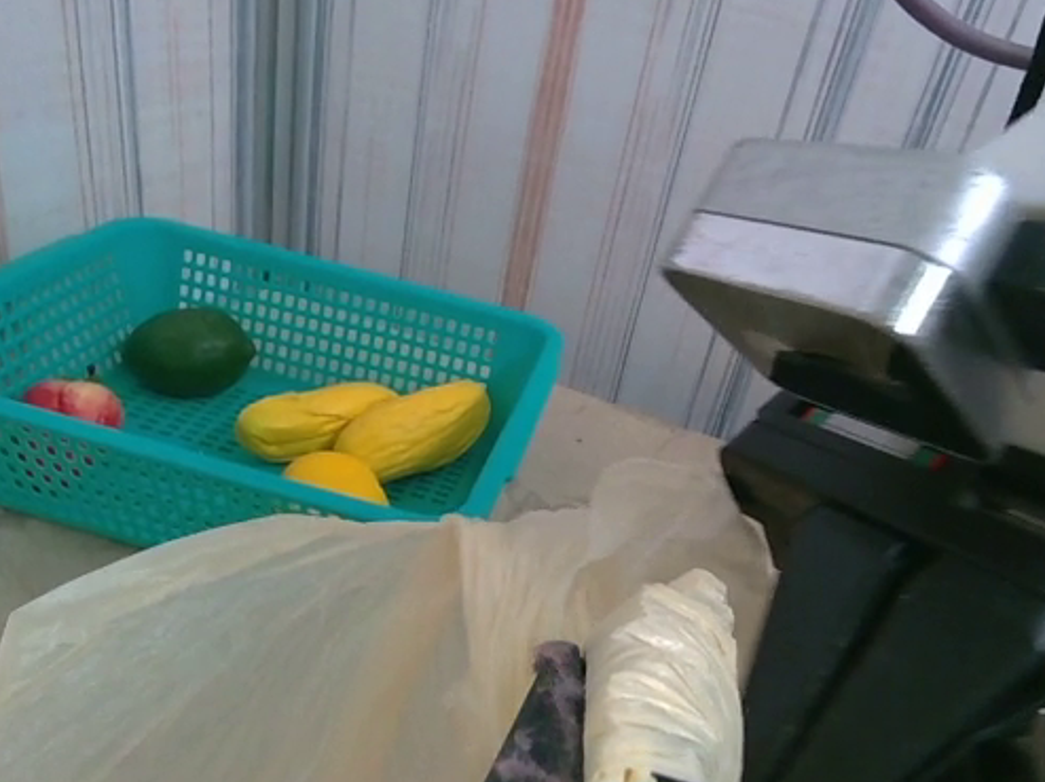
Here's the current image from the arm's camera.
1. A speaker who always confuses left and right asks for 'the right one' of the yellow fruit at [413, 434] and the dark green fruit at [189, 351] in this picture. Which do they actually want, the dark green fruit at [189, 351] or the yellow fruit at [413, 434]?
the dark green fruit
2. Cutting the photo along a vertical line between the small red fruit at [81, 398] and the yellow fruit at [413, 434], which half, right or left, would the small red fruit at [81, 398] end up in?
left
